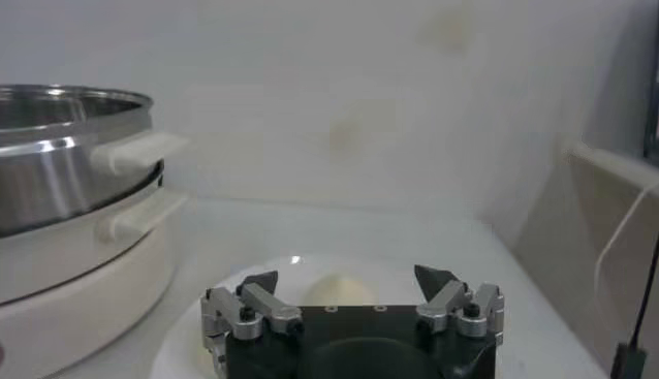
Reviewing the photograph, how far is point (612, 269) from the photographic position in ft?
2.099

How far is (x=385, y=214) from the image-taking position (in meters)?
0.637

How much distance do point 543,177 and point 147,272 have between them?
24.75 inches

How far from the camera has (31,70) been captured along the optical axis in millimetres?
586

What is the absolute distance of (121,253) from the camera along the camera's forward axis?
1.042ft

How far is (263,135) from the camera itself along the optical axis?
0.599m

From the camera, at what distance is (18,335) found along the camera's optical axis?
0.849 ft

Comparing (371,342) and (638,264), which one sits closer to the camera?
(371,342)

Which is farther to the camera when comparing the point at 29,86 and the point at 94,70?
the point at 94,70

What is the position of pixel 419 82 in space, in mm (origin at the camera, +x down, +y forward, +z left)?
(-174, 555, -147)

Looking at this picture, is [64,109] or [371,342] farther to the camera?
[64,109]

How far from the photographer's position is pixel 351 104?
573mm

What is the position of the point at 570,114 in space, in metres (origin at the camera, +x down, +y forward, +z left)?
(-0.125, 0.559, -0.400)

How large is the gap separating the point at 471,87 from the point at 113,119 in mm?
503

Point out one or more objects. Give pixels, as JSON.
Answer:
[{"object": "bun", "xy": [340, 289]}]

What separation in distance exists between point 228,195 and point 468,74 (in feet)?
1.533

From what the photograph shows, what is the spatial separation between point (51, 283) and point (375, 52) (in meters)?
0.498

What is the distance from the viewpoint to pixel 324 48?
1.788 feet
